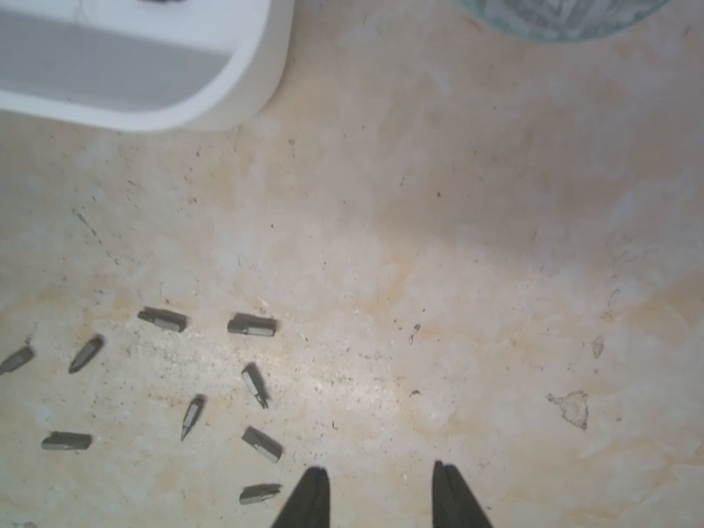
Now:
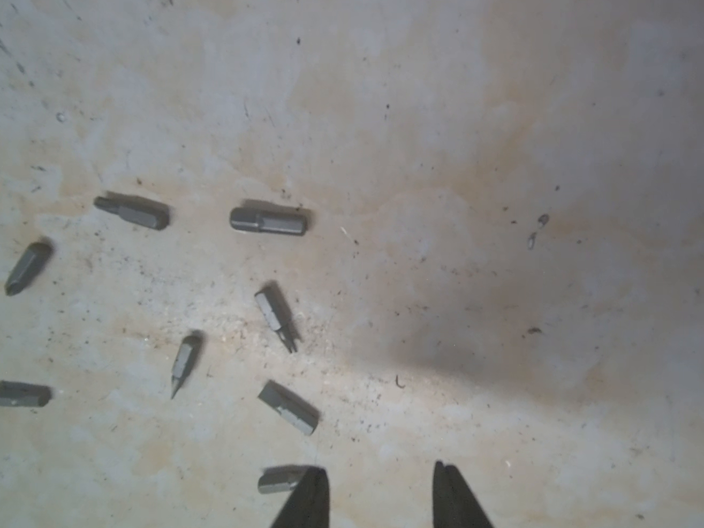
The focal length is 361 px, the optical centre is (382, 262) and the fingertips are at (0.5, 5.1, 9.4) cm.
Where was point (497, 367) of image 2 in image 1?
[395, 415]
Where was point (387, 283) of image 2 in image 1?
[326, 363]
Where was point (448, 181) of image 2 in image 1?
[361, 305]
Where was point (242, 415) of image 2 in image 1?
[229, 450]
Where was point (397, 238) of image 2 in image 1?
[331, 337]
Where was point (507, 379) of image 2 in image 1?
[401, 422]
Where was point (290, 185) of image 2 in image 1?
[265, 305]
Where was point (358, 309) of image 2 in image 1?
[308, 380]
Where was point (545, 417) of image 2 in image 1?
[426, 446]
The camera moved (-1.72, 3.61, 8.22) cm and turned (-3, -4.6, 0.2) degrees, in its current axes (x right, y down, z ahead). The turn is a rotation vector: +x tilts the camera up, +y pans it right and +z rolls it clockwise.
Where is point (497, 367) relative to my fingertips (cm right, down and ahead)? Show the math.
Same point in image 1: (395, 415)
Lens distortion: small
Without the rotation = (395, 415) rotated by (3, 4.6, -0.2) degrees = (424, 394)
Parallax in x = 424 − 497 = -73 px
Pixels from centre = 424 − 382 = 42 px
Depth = (focal length × move right − pixels from centre × move ahead) / parallax = (361 × (-1.72) − 42 × 8.22) / (-73) = (-620.92 − 345.24) / (-73) = -966.16 / (-73) = 13.2 cm
Right of the camera ≈ 4.2 cm
Down from the camera ≈ 3.6 cm
From the fingertips = (right, down, depth) − fingertips = (4.2, 3.6, 13.2) − (0.5, 5.1, 9.4) = (3.7, -1.5, 3.8) cm
Would closing now pinch that exact spot? no
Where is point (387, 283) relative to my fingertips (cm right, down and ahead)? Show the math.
Same point in image 1: (326, 363)
Lens distortion: small, but non-square pixels can throw off triangulation
Depth ≈ 12.7 cm
Right of the camera = (x − centre x) × depth / focal length = (387 − 382) × 12.7 / 361 = 0.2 cm
Down from the camera = (y − centre y) × depth / focal length = (283 − 262) × 12.7 / 361 = 0.7 cm
From the fingertips = (right, down, depth) − fingertips = (0.2, 0.7, 12.7) − (0.5, 5.1, 9.4) = (-0.3, -4.4, 3.3) cm
Would closing now pinch that exact spot? no
